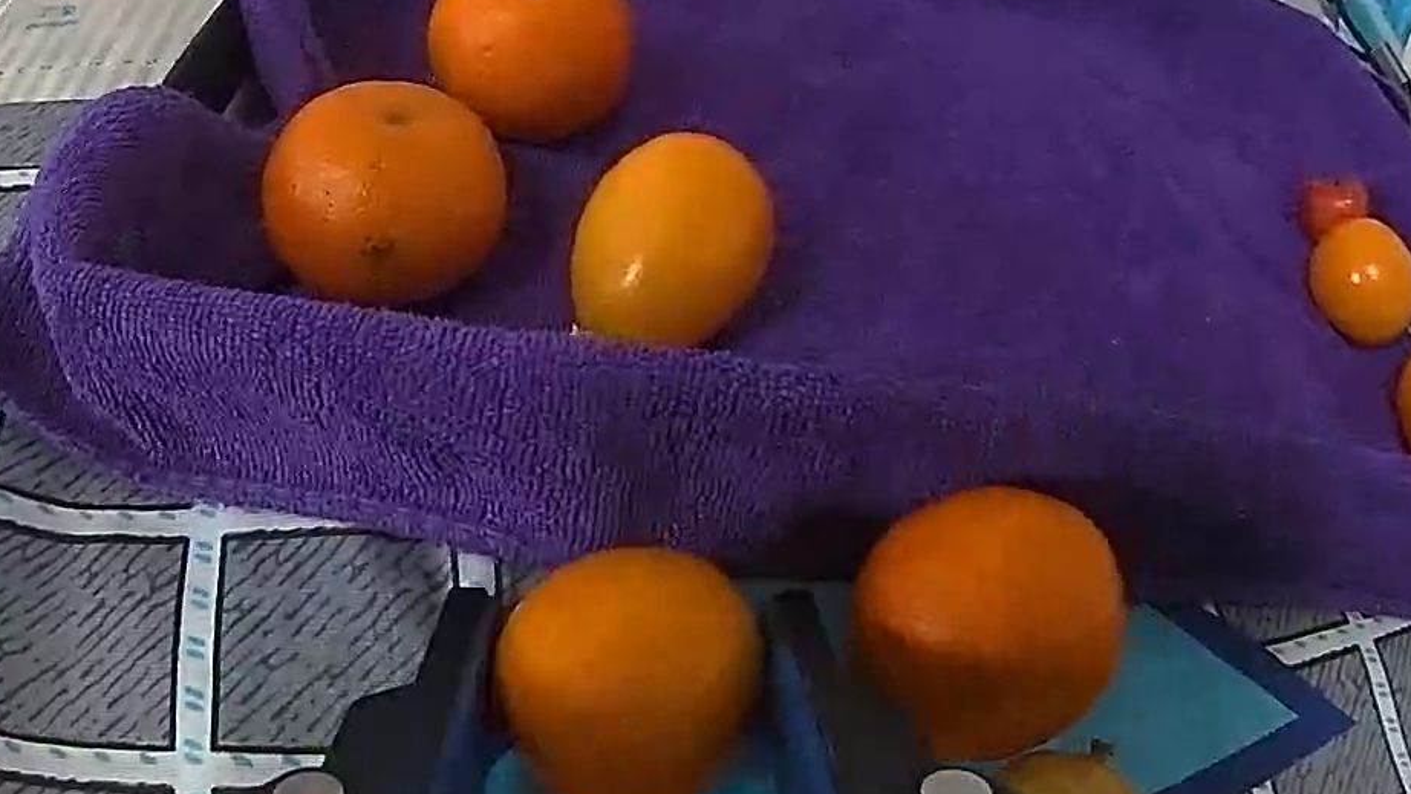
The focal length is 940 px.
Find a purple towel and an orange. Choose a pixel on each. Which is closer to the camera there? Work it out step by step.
Purple towel: at (1038, 146), depth ≈ 21.7 cm
Orange: at (383, 181), depth ≈ 14.0 cm
Depths: 14.0 < 21.7
Answer: orange
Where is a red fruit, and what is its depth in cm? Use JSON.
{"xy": [1327, 202], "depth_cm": 20.7}
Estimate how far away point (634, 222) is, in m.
0.144
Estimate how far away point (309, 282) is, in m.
0.144
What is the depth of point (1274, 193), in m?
0.225
